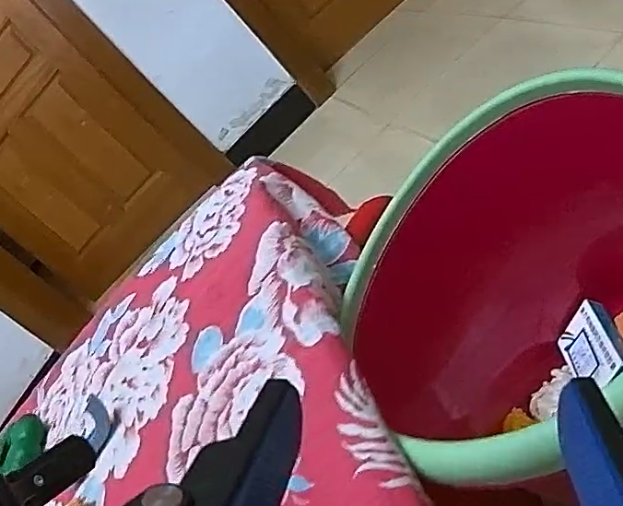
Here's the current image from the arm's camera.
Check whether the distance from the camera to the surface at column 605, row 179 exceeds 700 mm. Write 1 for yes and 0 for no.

0

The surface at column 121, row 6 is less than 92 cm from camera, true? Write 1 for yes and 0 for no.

0

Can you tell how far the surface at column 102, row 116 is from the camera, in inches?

Around 77.5 in

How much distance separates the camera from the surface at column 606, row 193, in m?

Around 0.347 m

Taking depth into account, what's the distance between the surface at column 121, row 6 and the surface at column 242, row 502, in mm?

Around 1863 mm

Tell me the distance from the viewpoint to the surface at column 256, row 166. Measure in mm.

Around 505 mm

